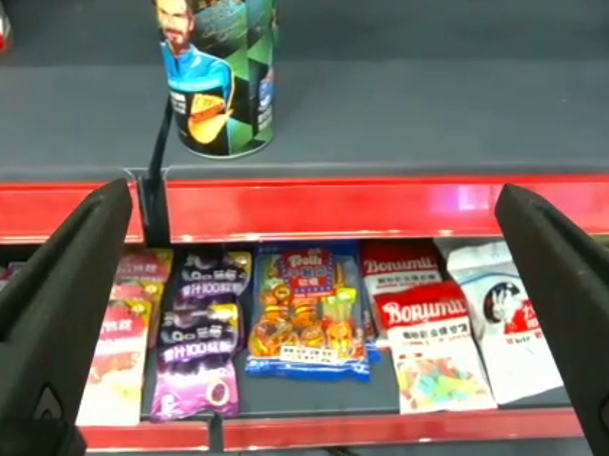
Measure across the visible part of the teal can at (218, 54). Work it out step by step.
Physical span ≈ 6.4 cm
Edges: (162, 54), (274, 54)
Apparent span = 274 - 162 = 112 px
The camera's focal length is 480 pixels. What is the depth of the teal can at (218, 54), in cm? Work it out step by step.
Depth = focal length * physical span / apparent span = 480 * 6.4 / 112 = 27.4 cm
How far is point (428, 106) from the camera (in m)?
0.355
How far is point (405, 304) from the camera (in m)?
0.671
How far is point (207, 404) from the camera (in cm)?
60.3
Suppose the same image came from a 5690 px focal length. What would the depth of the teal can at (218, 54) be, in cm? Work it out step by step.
Depth = focal length * physical span / apparent span = 5690 * 6.4 / 112 = 325.1 cm
